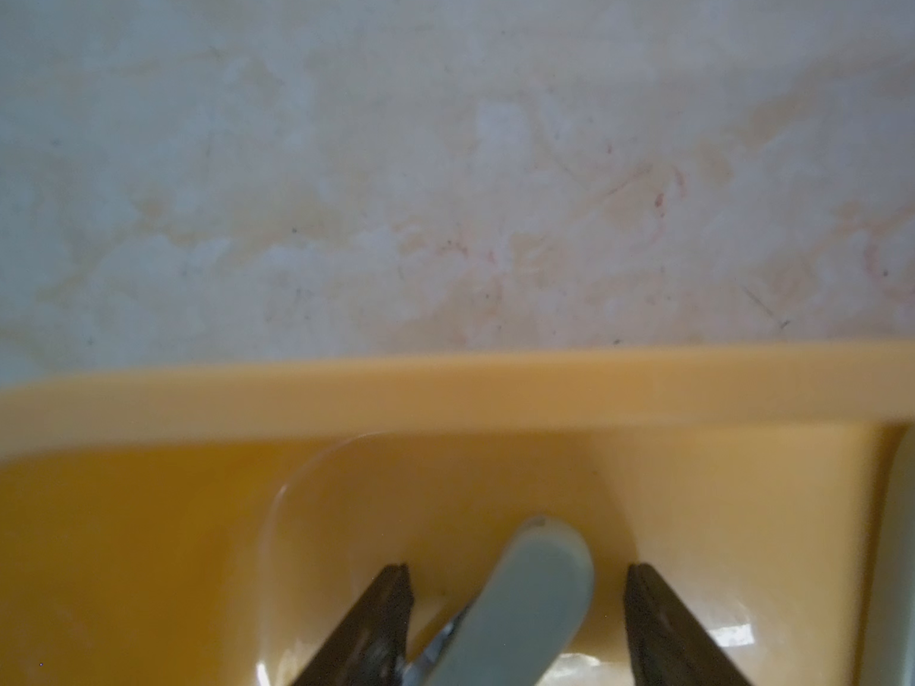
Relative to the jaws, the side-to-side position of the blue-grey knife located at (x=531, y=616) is 0.007 m to the right.
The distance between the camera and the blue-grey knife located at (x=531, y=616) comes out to 0.081 m.
